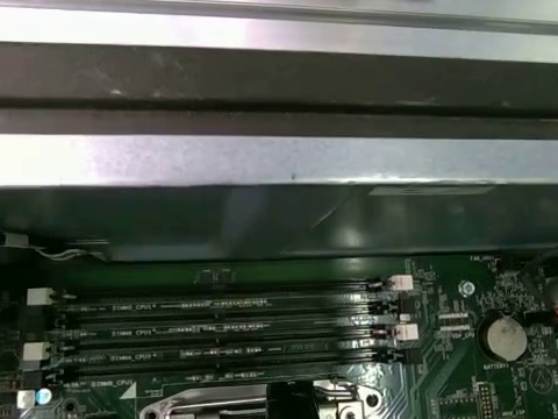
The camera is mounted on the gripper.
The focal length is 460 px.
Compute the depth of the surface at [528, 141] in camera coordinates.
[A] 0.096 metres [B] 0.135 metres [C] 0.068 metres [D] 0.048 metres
C
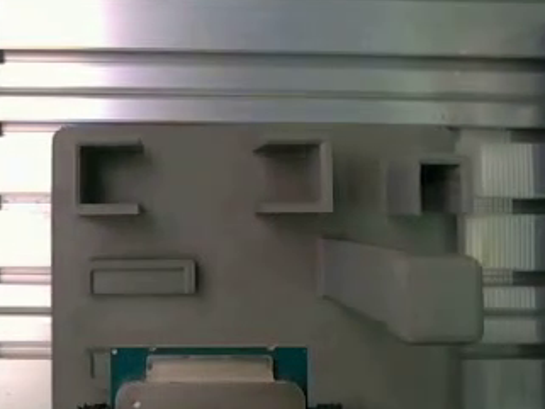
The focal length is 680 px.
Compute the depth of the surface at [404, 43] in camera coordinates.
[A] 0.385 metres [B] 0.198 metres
A
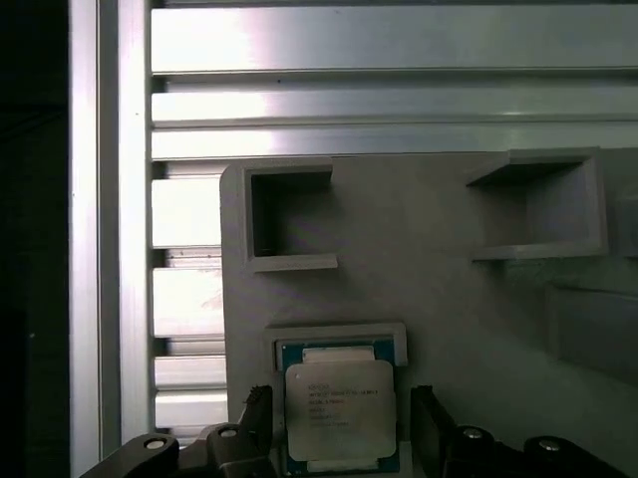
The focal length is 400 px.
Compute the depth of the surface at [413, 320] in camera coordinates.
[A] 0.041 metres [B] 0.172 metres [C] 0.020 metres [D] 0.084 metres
B
